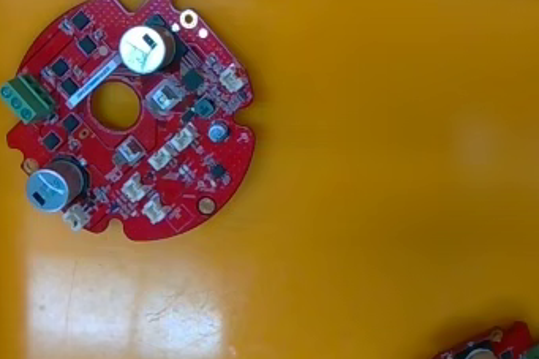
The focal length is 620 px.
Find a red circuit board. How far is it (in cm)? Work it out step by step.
Position in the image: (193, 184)
Opposite edges: (47, 28), (223, 205)
Size in pixels = sqrt((223 - 47)^2 + (205 - 28)^2) = 250 px
True size ≈ 9.1 cm
Distance from the camera = focal length * true size / size in pixels = 620 * 9.1 / 250 = 22.6 cm
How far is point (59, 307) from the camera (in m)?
0.27
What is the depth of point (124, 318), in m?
0.27
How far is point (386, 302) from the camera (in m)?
0.27
